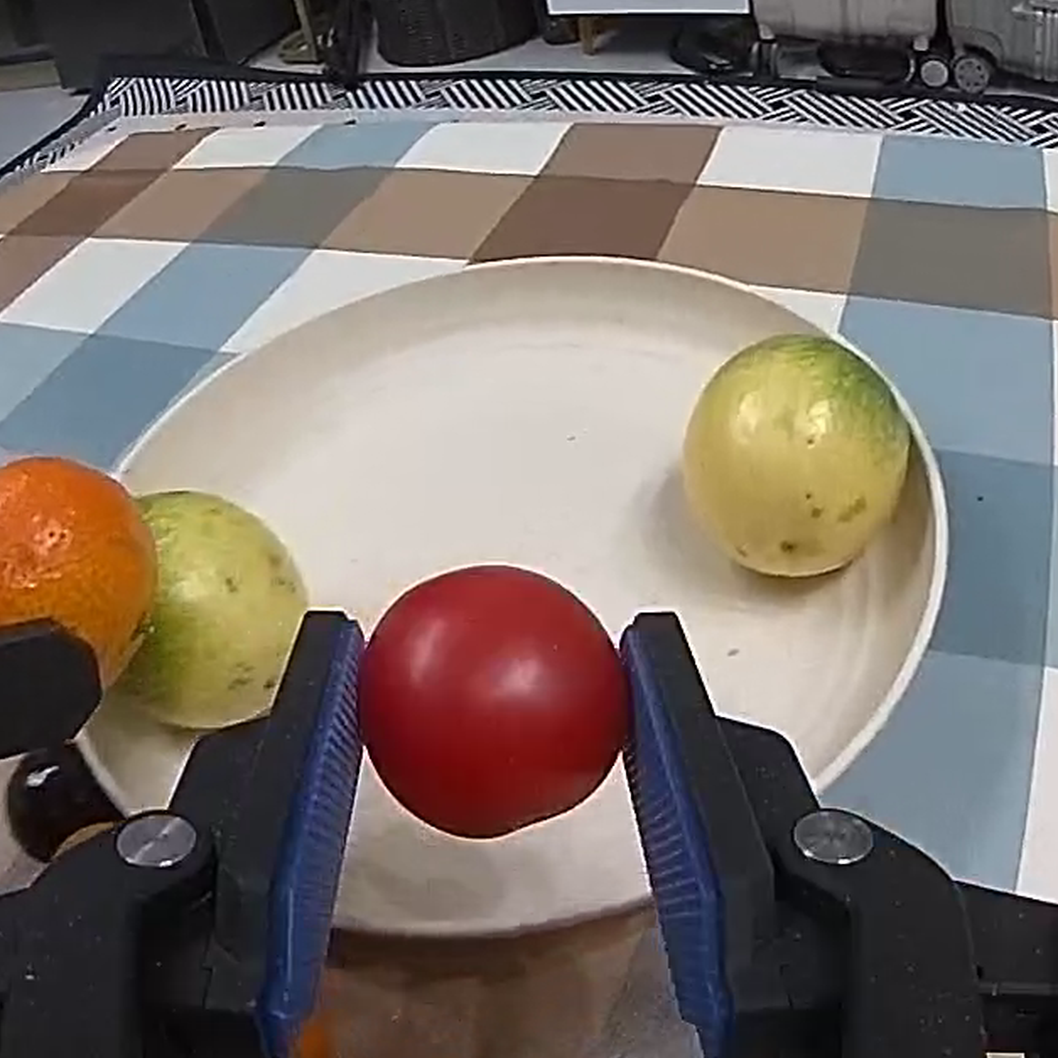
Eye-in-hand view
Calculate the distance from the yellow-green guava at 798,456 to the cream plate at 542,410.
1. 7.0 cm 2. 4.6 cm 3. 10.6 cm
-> 3. 10.6 cm
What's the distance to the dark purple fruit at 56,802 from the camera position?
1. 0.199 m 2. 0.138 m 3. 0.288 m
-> 1. 0.199 m
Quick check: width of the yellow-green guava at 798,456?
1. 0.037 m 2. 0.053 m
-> 2. 0.053 m
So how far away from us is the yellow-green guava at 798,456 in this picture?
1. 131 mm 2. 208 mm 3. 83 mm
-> 2. 208 mm
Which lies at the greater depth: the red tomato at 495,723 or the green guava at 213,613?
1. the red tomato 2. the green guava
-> 2. the green guava
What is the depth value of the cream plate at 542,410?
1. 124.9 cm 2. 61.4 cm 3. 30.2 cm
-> 3. 30.2 cm
